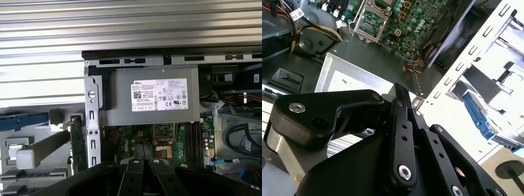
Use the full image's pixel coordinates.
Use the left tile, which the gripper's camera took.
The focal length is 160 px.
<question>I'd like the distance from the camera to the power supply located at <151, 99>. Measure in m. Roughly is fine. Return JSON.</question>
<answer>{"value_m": 0.22}</answer>
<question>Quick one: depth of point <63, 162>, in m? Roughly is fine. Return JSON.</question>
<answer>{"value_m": 0.37}</answer>
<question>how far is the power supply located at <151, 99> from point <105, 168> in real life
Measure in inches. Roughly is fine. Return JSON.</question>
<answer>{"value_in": 5}</answer>
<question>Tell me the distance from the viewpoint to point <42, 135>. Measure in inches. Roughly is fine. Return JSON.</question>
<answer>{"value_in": 15}</answer>
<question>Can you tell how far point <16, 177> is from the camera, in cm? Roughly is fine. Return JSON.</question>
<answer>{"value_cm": 36}</answer>
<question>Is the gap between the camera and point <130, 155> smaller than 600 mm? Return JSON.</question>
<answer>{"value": true}</answer>
